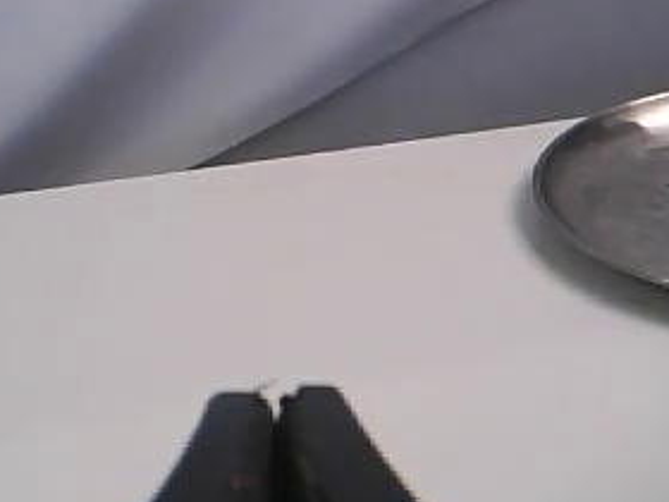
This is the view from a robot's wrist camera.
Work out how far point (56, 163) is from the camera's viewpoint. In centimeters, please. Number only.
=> 88.0
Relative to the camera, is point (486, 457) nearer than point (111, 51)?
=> Yes
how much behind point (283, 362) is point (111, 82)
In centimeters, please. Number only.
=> 37.6
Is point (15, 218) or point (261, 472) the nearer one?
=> point (261, 472)
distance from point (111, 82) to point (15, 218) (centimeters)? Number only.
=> 24.9
